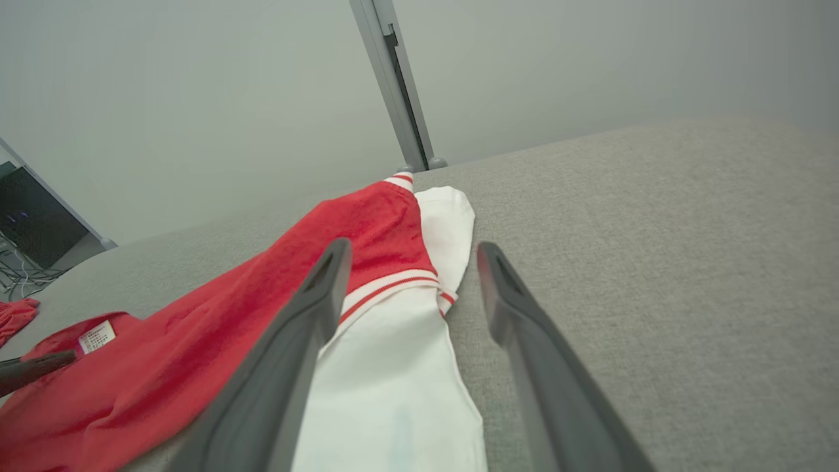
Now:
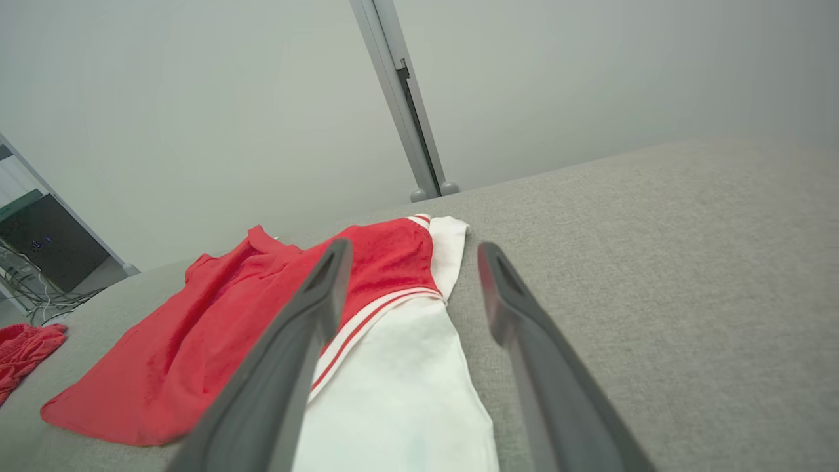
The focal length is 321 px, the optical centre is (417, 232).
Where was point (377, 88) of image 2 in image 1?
[362, 54]
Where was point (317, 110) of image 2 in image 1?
[299, 77]
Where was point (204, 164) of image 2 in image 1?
[181, 134]
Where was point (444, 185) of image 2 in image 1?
[432, 160]
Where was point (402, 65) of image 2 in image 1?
[390, 31]
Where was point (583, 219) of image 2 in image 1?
[572, 192]
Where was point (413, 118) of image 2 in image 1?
[401, 88]
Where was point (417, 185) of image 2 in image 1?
[404, 159]
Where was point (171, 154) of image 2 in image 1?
[145, 123]
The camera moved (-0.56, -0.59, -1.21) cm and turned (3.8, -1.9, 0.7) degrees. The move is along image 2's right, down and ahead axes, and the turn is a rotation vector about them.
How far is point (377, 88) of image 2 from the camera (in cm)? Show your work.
In image 1: (362, 54)
Lens distortion: small
With the camera's turn undone = (362, 54) rotated by (-3.8, 1.9, -0.7) degrees = (373, 82)
Parallax in y = 82 − 88 = -6 px, too small to triangulate
Estimated depth ≈ 61.1 cm
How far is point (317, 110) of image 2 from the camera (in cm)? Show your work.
In image 1: (299, 77)
Lens distortion: small
With the camera's turn undone = (299, 77) rotated by (-3.8, 1.9, -0.7) degrees = (312, 105)
Parallax in x = 312 − 317 = -5 px, too small to triangulate
Estimated depth ≈ 64.6 cm
